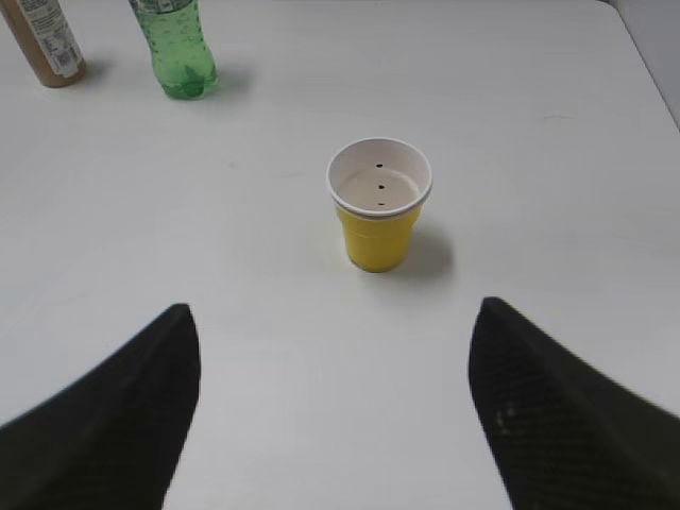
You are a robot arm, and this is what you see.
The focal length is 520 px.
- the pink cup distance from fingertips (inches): Not found
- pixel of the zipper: Not in the image
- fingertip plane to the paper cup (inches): 10.1
